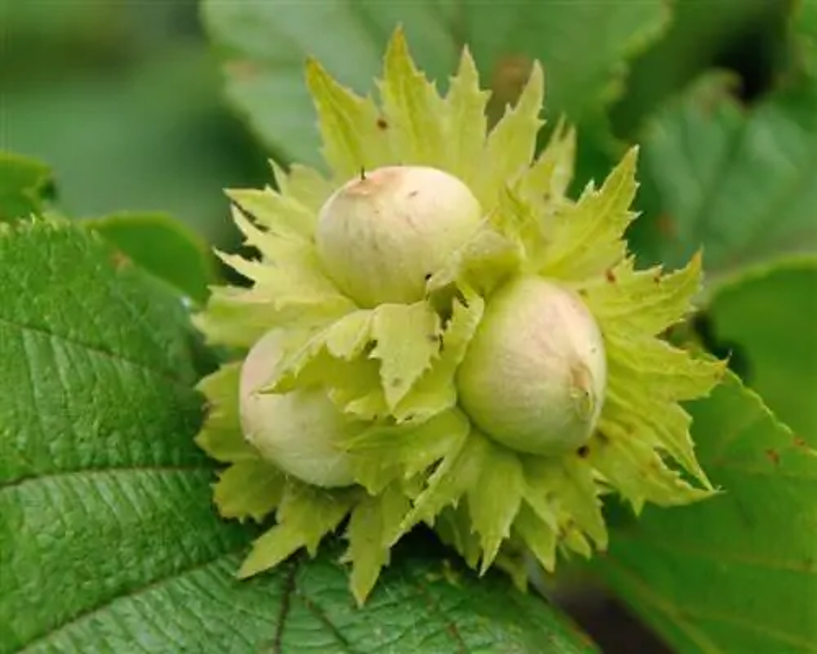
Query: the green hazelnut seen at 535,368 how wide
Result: 1.4 centimetres.
